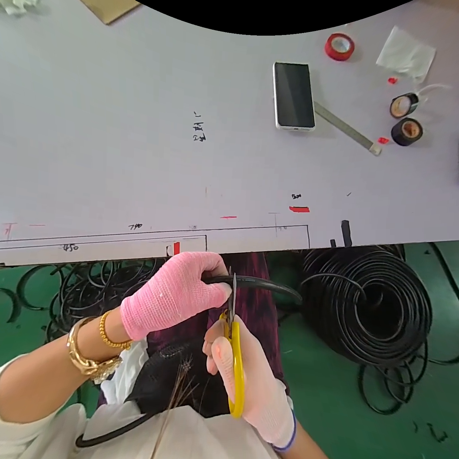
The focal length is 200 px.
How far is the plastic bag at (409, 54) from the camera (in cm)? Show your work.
Edge pixels: (383, 45), (430, 66)
Physical size across the line of sight ≈ 11.8 cm
Size in the image = √((430 - 383)² + (66 - 45)²) = 51 px
Distance from the camera = focal length · physical size / size in the image = 200 · 11.8 / 51 = 46.3 cm
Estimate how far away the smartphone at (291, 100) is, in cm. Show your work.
Edge pixels: (292, 63), (295, 130)
Physical size across the line of sight ≈ 13.6 cm
Size in the image = √((295 - 292)² + (130 - 63)²) = 67 px
Distance from the camera = focal length · physical size / size in the image = 200 · 13.6 / 67 = 40.6 cm
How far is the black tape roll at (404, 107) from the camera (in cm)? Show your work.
Edge pixels: (389, 111), (418, 98)
Physical size across the line of sight ≈ 6.7 cm
Size in the image = √((418 - 389)² + (111 - 98)²) = 32 px
Distance from the camera = focal length · physical size / size in the image = 200 · 6.7 / 32 = 41.9 cm
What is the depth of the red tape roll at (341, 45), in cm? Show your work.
Edge pixels: (324, 47), (354, 47)
Physical size across the line of sight ≈ 6.9 cm
Size in the image = 354 - 324 = 30 px
Distance from the camera = focal length · physical size / size in the image = 200 · 6.9 / 30 = 46.0 cm
